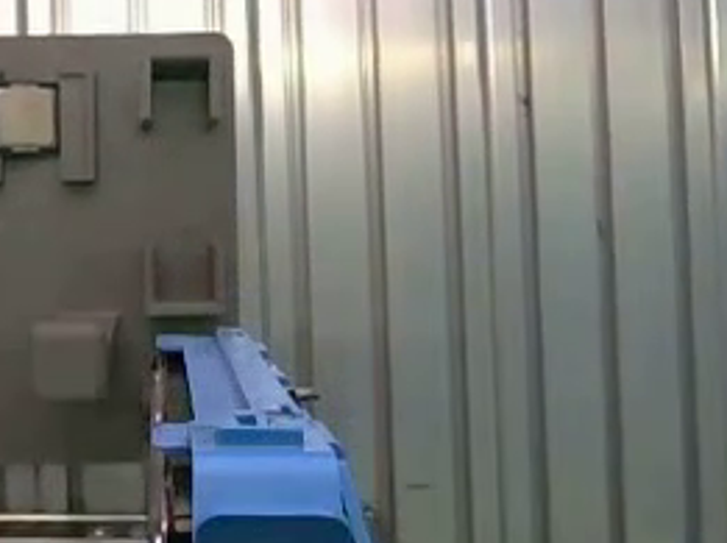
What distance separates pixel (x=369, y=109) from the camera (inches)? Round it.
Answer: The depth is 23 in.
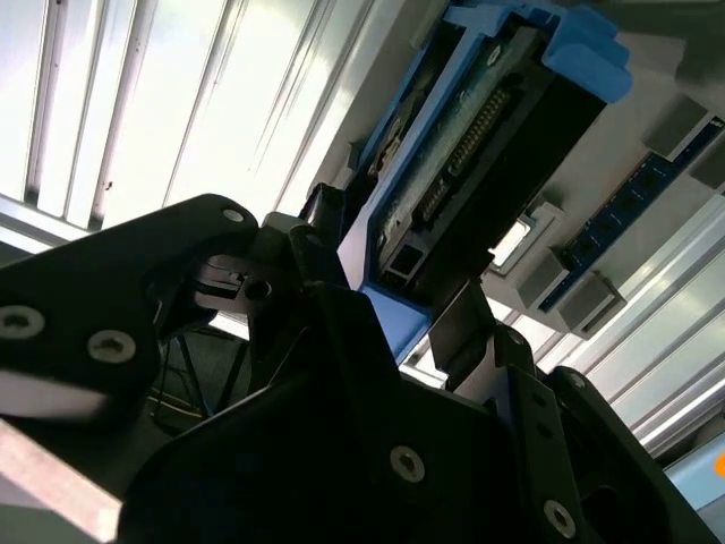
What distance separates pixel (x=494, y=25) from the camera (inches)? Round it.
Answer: The depth is 4 in.
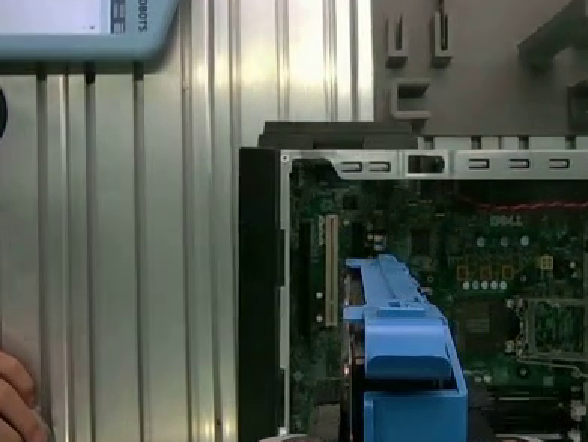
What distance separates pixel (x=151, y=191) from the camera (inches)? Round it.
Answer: The depth is 20 in.
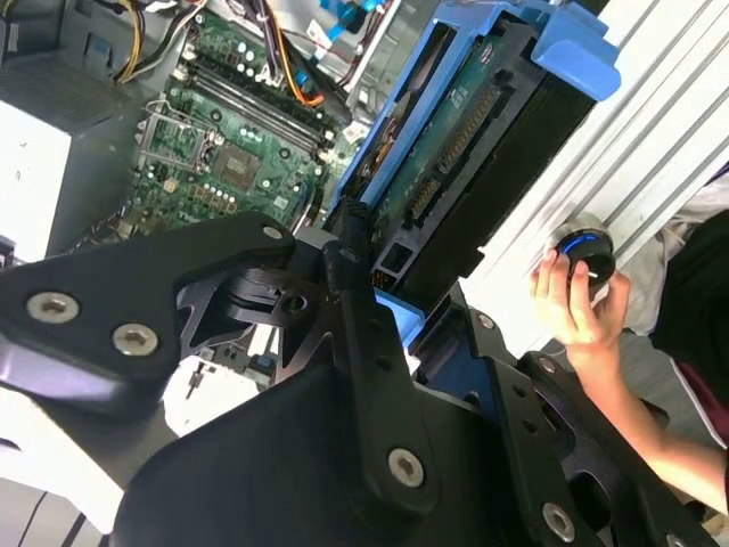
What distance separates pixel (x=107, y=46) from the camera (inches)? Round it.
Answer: The depth is 17 in.
